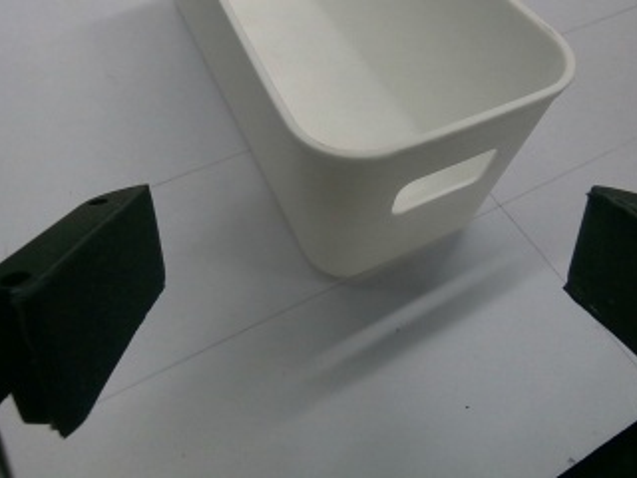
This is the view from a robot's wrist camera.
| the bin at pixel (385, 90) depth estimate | 25.4 cm. |
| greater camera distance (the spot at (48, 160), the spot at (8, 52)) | The spot at (8, 52). |
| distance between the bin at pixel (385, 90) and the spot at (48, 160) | 19.0 cm. |
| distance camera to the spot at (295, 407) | 17.2 cm. |
